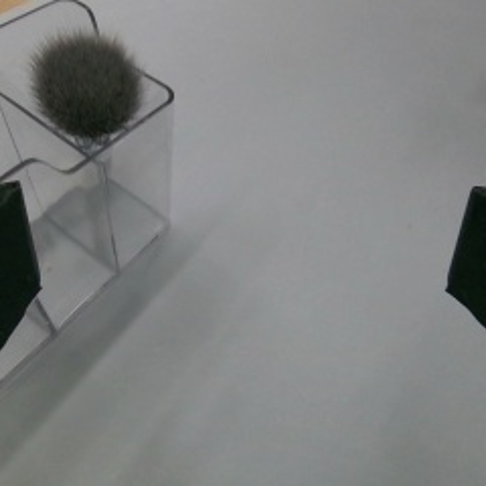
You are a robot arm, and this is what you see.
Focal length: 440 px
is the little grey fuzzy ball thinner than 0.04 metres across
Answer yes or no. yes
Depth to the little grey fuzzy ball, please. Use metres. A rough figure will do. 0.11 metres
